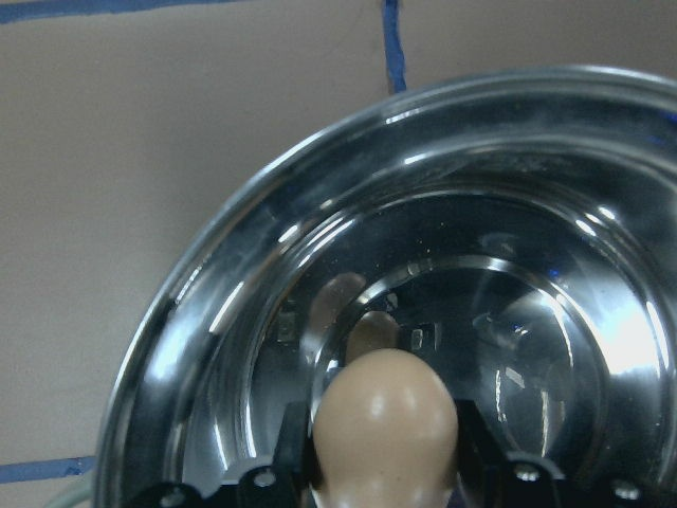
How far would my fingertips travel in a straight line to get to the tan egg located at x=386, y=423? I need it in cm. Distance is 3.5 cm.
